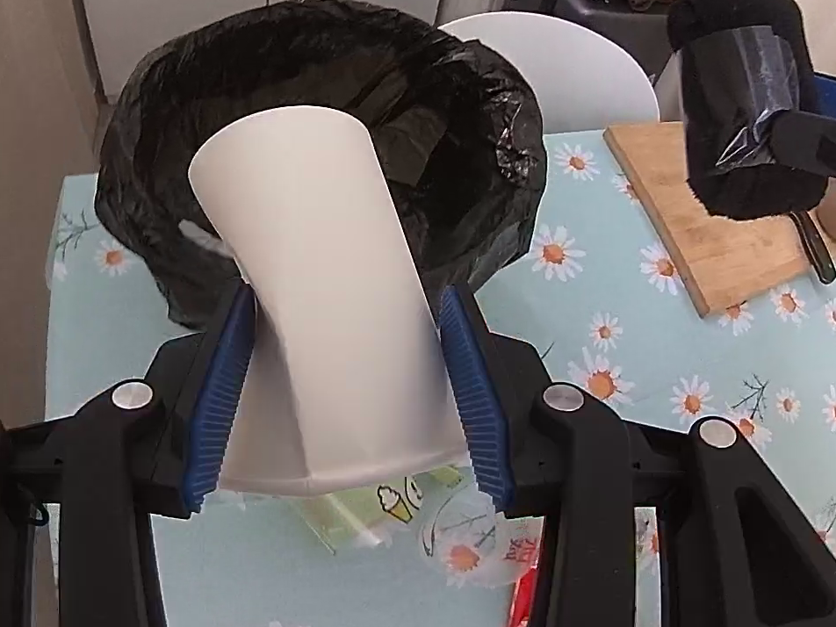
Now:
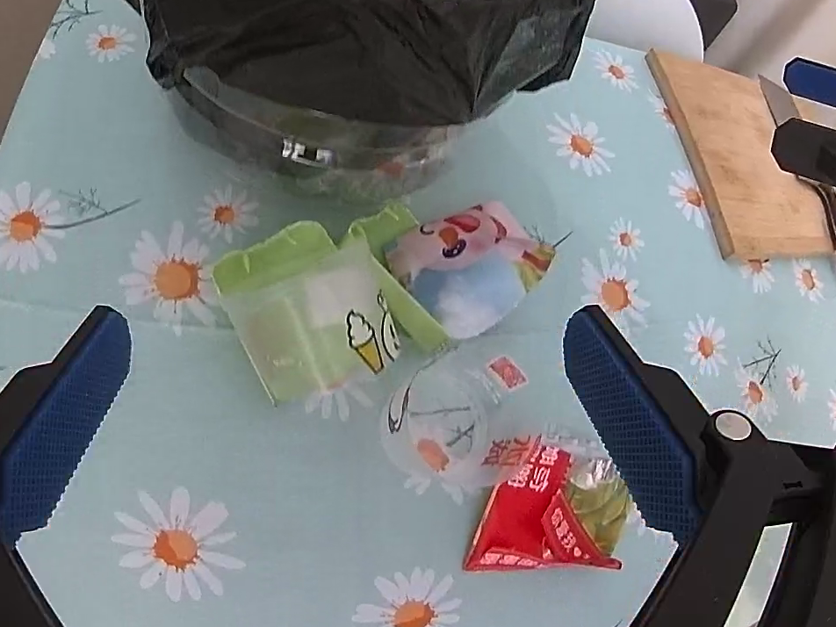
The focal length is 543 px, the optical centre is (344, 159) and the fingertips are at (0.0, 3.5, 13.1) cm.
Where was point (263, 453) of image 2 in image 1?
[332, 584]
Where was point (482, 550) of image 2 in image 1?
[518, 618]
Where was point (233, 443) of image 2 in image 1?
[306, 582]
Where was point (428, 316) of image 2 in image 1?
[440, 467]
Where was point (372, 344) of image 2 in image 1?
[400, 504]
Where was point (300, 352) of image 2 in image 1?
[344, 521]
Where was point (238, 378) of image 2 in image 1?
[300, 537]
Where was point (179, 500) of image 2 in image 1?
out of view
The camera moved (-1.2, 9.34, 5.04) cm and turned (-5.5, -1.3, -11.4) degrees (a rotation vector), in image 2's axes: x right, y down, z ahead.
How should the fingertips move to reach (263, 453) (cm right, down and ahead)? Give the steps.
Match in image 1: (332, 584)
Lens distortion: too large to triangulate
Estimated depth ≈ 25.5 cm
Right of the camera ≈ -4.3 cm
Down from the camera ≈ 15.6 cm
From the fingertips = (right, down, depth) − fingertips = (-4.3, 15.6, 25.5) − (0.0, 3.5, 13.1) = (-4.3, 12.1, 12.4) cm
Would closing now pinch that exact spot? no
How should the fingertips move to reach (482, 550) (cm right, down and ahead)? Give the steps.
Match in image 1: (518, 618)
Lens distortion: noticeable, but triangulation still works here
Without the rotation = (518, 618) rotated by (5.5, 1.3, 11.4) degrees = (435, 561)
Shift in x = 435 − 482 = -47 px
Pixels from centre = 435 − 344 = 91 px
Depth = (focal length × move right − pixels from centre × move ahead) / shift = (543 × (-1.2) − 91 × 5.04) / (-47) = (-651.6 − 458.64) / (-47) = -1110.24 / (-47) = 23.6 cm
Right of the camera ≈ 7.6 cm
Down from the camera ≈ 21.7 cm
From the fingertips = (right, down, depth) − fingertips = (7.6, 21.7, 23.6) − (0.0, 3.5, 13.1) = (7.6, 18.2, 10.5) cm
Would closing now pinch that exact spot? no
